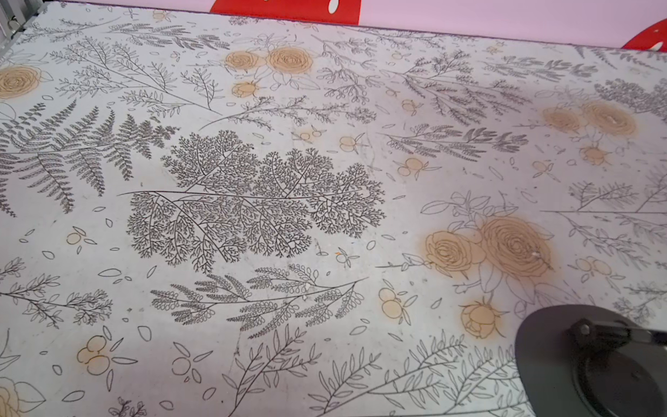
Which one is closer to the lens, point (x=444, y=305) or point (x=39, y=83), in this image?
Point (x=444, y=305) is nearer the lens.
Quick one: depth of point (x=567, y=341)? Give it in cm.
Looks like 19.3 centimeters.
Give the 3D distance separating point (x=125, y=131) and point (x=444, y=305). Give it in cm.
About 22.9 centimeters.
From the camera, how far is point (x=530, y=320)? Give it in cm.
It's 19.8 centimeters away.
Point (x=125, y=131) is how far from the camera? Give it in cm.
It's roughly 24.0 centimeters from the lens.
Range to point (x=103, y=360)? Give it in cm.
Depth: 14.9 centimeters.
